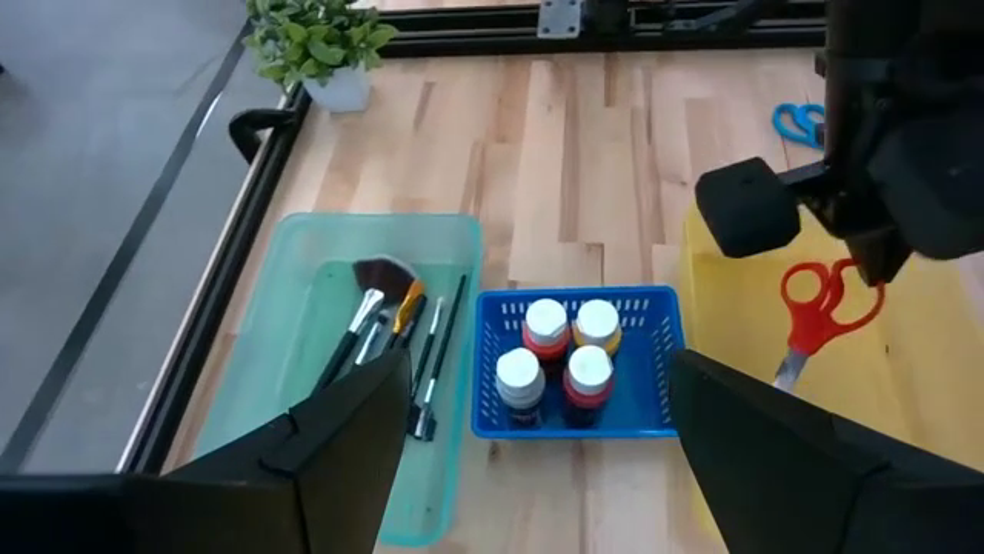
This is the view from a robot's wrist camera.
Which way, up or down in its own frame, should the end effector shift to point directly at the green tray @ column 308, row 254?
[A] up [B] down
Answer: B
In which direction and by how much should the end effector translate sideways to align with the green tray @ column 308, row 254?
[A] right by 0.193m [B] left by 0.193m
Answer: B
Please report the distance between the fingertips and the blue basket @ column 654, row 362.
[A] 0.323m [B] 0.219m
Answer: A
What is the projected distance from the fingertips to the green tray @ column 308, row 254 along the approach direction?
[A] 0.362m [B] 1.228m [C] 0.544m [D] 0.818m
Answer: A
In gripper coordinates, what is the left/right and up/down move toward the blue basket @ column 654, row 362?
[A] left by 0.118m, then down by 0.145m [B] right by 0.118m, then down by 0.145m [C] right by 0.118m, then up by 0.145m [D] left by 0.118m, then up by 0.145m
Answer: B
